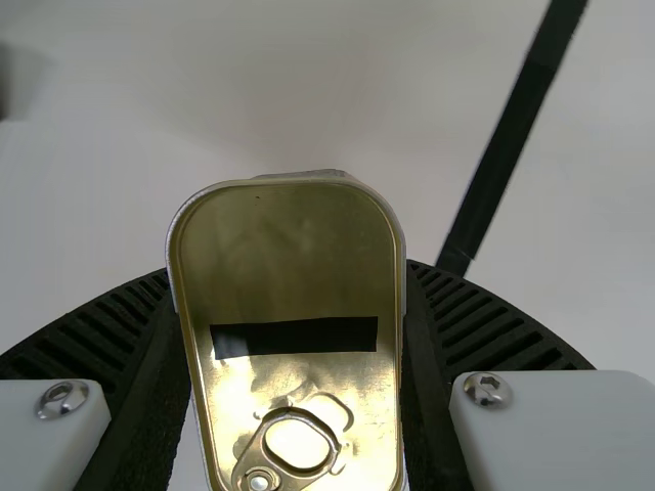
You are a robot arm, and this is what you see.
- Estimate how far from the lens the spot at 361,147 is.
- 0.210 meters
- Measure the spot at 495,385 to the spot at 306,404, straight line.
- 0.050 meters
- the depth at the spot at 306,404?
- 0.098 meters
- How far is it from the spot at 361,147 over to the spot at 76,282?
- 0.169 meters
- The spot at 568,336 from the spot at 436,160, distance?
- 0.127 meters
